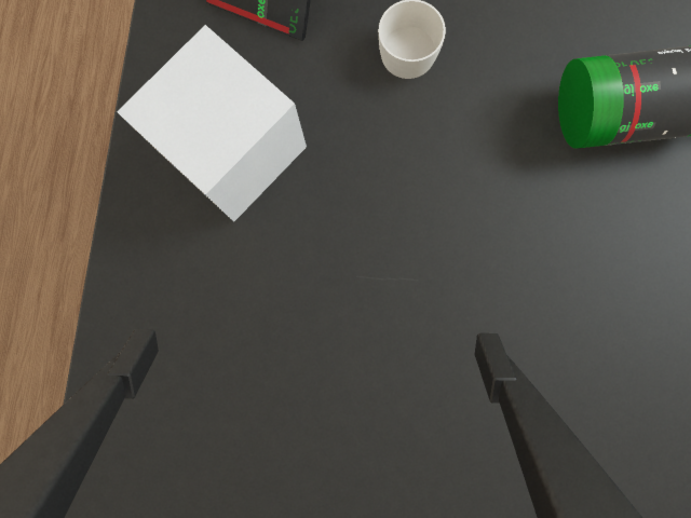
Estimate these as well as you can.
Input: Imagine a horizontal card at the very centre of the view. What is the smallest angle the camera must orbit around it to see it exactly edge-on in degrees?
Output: 81
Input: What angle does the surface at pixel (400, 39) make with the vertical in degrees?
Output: 90
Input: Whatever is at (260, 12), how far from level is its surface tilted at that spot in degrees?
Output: 59
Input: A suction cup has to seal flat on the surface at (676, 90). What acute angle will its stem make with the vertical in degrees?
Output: 18
